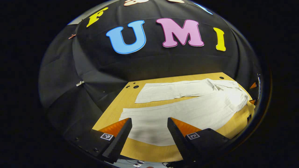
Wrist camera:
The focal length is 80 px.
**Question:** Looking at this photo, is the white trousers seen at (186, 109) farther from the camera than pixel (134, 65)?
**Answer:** no

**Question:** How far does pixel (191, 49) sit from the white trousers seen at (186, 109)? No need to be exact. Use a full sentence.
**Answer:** Between the white trousers seen at (186, 109) and pixel (191, 49), the distance is 492 mm.

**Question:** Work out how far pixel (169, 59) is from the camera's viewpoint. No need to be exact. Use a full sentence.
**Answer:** Pixel (169, 59) appears at a camera distance of 549 mm.

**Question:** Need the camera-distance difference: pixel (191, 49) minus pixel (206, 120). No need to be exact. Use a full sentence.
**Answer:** The depth of pixel (191, 49) exceeds that of pixel (206, 120) by 232 mm.

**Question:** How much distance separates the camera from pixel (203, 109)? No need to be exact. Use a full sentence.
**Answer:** The camera is separated from pixel (203, 109) by 274 mm.

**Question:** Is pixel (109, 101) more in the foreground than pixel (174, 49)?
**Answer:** no

